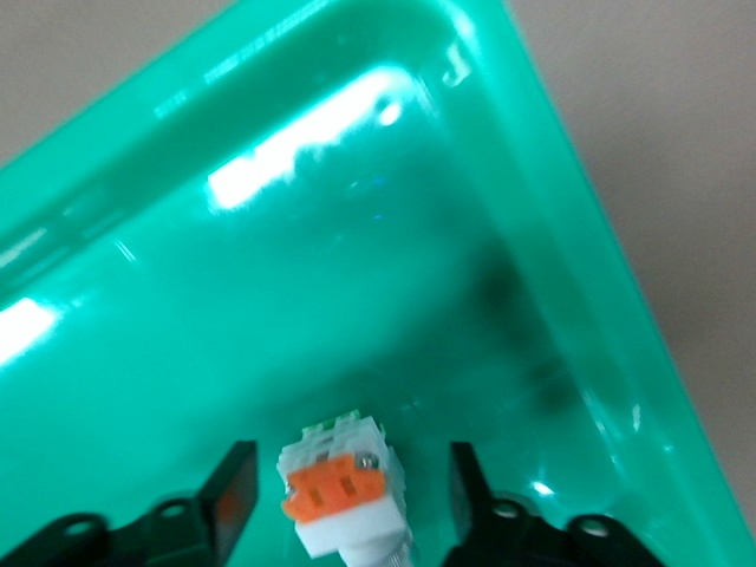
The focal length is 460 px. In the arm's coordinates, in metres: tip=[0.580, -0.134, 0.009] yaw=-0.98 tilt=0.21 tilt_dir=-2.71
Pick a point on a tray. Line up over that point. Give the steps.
Tray: at (295, 236)
Where the gripper would land: (352, 461)
Gap right in the image ≈ -0.018 m
Gap up in the image ≈ 0.079 m
Image right, in the arm's axes = (cos(yaw), sin(yaw)) = (cos(-0.98), sin(-0.98)) = (0.557, -0.830)
Image up, in the arm's axes = (-sin(yaw), cos(yaw)) = (0.830, 0.557)
Move = gap right × image right + gap up × image up = -0.018 × (0.557, -0.830) + 0.079 × (0.830, 0.557) = (0.056, 0.059) m
Target = tip + move = (0.580, -0.134) + (0.056, 0.059) = (0.636, -0.075) m
Distance to move = √(0.056² + 0.059²) = 0.081 m
Lined up to begin with (within 0.02 m)? 0.081 ≥ 0.02, so no
